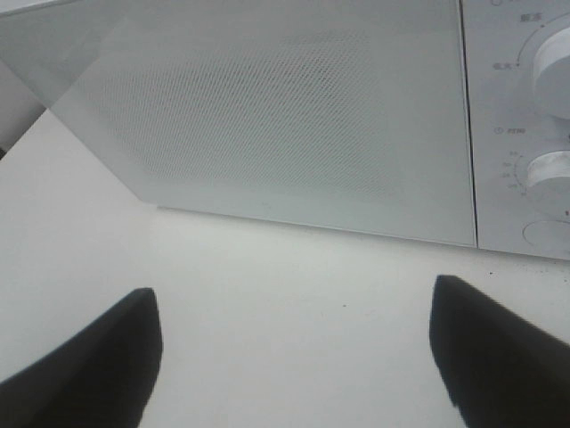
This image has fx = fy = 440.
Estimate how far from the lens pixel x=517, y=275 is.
Approximately 33 centimeters.
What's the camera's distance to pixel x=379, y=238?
Approximately 39 centimeters.
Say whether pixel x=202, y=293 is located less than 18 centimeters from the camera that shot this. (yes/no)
No.
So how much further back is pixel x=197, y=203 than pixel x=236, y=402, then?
Approximately 9 centimeters.
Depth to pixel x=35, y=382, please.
Approximately 8 centimeters.
